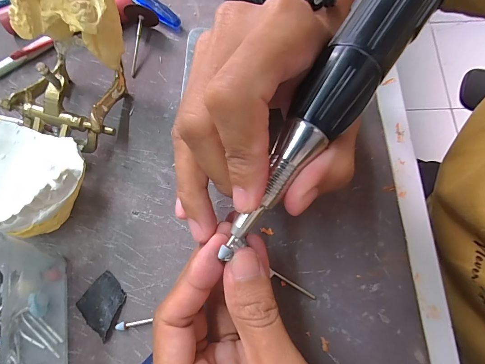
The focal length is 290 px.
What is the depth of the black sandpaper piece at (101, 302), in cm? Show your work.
Edge pixels: (122, 288), (86, 323)
Real span ≈ 3.0 cm
Span in pixels = √((122 - 86)² + (323 - 288)²) = 50 px
Depth = focal length × real span / span in pixels = 290 × 3.0 / 50 = 17.4 cm
